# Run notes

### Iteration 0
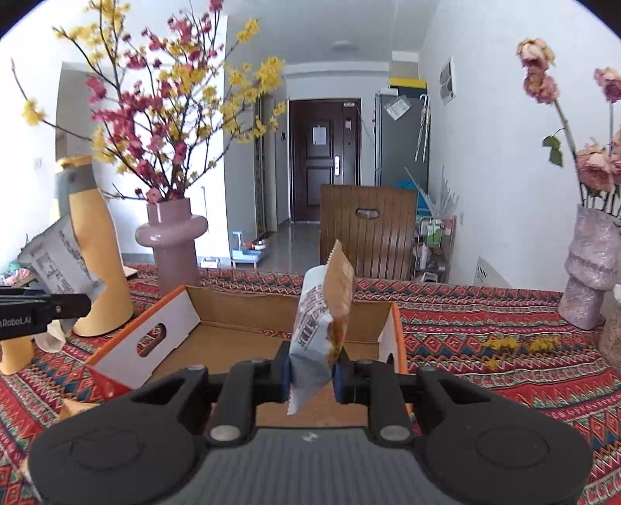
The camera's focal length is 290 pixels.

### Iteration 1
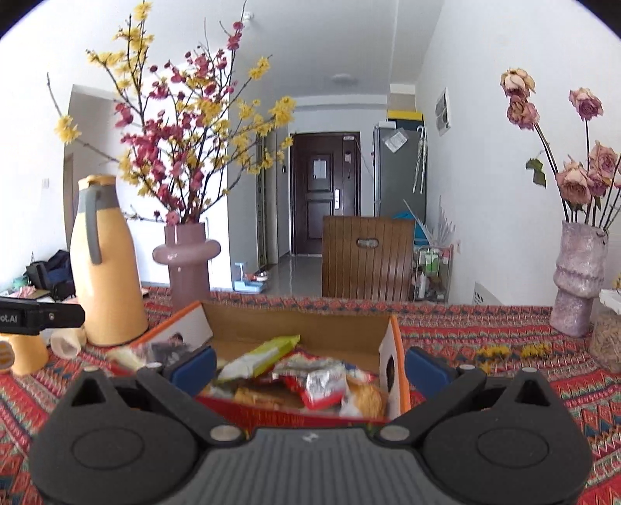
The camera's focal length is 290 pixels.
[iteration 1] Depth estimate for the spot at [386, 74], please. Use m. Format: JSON {"answer_m": 2.905}
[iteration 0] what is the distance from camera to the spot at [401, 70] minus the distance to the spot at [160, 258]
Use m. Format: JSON {"answer_m": 2.348}
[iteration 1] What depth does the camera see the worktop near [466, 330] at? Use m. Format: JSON {"answer_m": 0.513}
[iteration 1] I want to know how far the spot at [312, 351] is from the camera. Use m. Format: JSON {"answer_m": 0.459}
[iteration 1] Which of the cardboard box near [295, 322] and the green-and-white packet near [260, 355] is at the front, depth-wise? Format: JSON {"answer": "green-and-white packet"}
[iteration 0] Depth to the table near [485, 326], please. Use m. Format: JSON {"answer_m": 0.437}
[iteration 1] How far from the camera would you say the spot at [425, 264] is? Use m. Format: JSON {"answer_m": 1.947}
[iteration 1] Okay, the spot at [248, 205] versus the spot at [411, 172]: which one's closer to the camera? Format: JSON {"answer": "spot at [411, 172]"}
